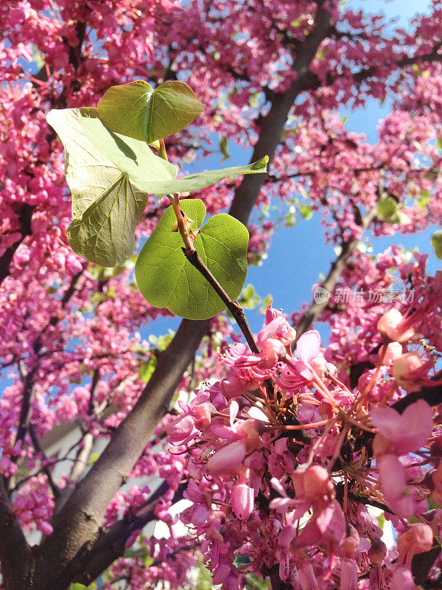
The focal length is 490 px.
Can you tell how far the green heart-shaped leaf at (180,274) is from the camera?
19.2 cm
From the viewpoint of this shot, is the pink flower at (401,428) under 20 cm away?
yes
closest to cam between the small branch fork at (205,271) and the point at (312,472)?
the point at (312,472)
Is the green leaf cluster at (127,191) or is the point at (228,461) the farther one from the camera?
the green leaf cluster at (127,191)
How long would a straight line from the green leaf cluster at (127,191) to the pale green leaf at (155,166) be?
2.1 cm
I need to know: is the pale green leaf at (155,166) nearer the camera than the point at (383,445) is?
no
